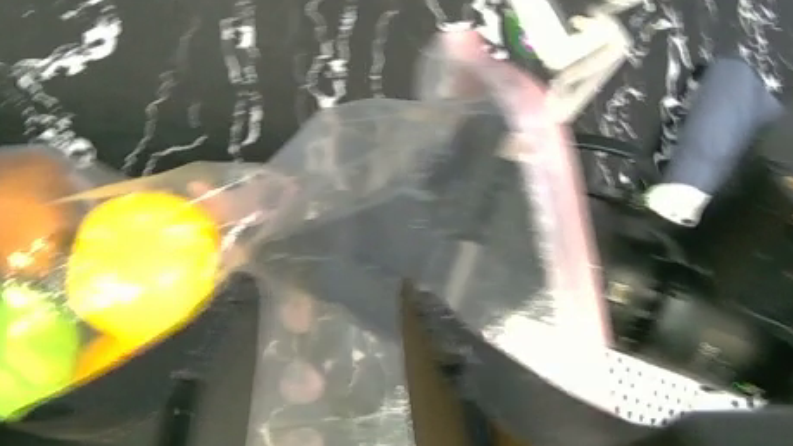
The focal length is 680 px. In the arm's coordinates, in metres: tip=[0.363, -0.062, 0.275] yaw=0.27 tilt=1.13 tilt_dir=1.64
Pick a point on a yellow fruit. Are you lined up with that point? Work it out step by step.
Yellow fruit: pixel (144, 258)
Going straight down, the gripper lands at: (154, 328)
Offset right in the picture: about -0.019 m
Offset up in the picture: about 0.029 m
Picture right, in the arm's axes = (cos(yaw), sin(yaw)) = (cos(0.27), sin(0.27)) = (0.964, 0.267)
Picture up, in the arm's axes = (-sin(yaw), cos(yaw)) = (-0.267, 0.964)
Move = offset right * picture right + offset up * picture up = -0.019 * (0.964, 0.267) + 0.029 * (-0.267, 0.964) = (-0.026, 0.023) m
Target = tip + move = (0.363, -0.062) + (-0.026, 0.023) = (0.337, -0.039) m
Distance to move = sqrt((-0.026)^2 + 0.023^2) = 0.035 m
Lined up (within 0.02 m)? 0.035 >= 0.02, so no
